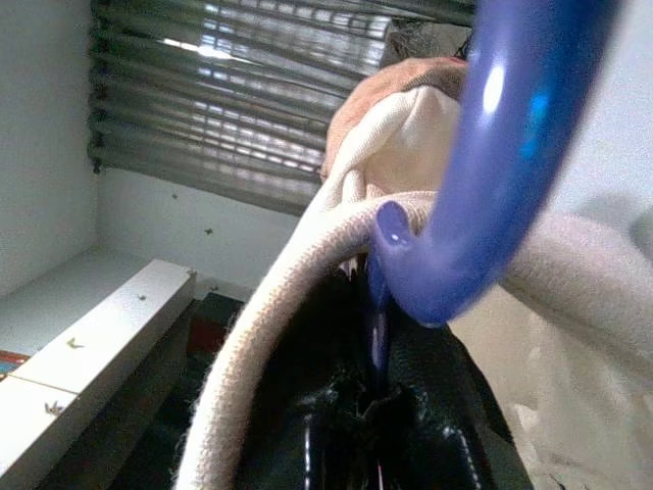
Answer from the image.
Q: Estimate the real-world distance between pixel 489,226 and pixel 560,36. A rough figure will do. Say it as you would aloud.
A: one inch
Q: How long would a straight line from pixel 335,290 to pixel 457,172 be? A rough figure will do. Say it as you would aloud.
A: one inch
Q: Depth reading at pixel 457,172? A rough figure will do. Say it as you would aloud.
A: two inches
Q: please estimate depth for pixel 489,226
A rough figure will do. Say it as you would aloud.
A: two inches
